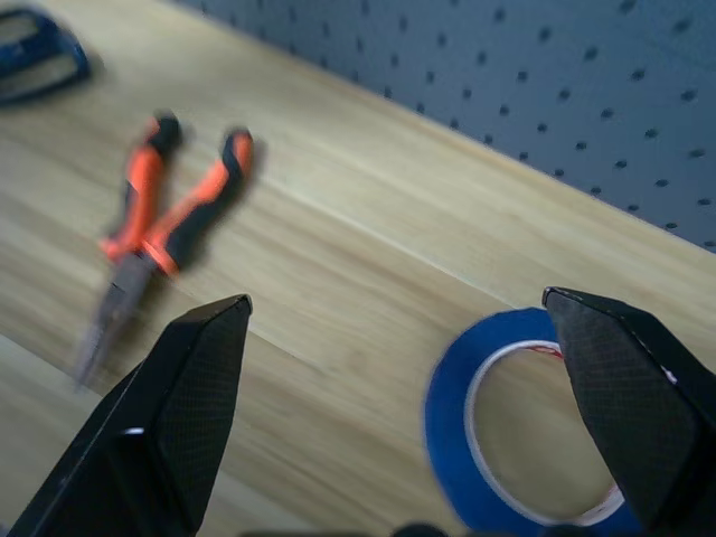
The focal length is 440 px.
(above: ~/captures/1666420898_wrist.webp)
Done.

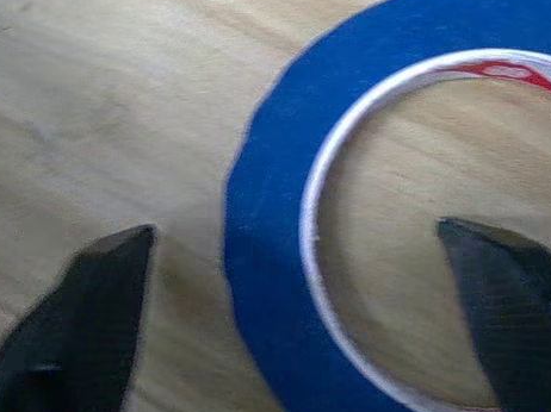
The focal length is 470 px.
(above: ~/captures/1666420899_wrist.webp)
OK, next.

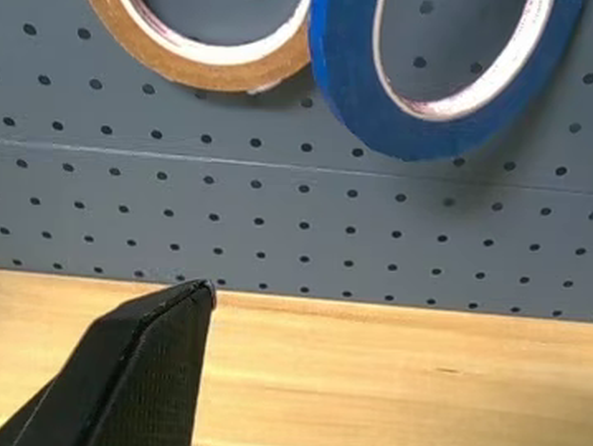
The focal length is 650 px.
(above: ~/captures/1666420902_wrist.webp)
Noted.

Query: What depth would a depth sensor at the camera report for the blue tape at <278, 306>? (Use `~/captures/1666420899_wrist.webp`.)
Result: about 10.2 cm
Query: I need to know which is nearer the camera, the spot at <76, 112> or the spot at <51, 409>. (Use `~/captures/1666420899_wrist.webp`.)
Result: the spot at <51, 409>
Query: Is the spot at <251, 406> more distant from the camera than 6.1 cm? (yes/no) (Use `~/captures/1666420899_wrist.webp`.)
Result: yes
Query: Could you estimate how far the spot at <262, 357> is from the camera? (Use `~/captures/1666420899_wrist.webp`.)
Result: about 10.2 cm
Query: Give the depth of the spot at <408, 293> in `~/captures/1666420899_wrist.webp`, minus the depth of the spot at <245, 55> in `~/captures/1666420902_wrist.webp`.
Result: -15.1 cm
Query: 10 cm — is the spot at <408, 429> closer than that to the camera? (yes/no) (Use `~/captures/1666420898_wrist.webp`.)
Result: no
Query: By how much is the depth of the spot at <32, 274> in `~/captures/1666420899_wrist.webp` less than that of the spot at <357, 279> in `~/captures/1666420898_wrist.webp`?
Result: 10.8 cm
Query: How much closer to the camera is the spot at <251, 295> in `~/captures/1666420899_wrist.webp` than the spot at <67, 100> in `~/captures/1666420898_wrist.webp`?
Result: 14.9 cm
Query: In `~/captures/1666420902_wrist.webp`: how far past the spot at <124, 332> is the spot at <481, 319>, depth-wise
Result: about 26.0 cm
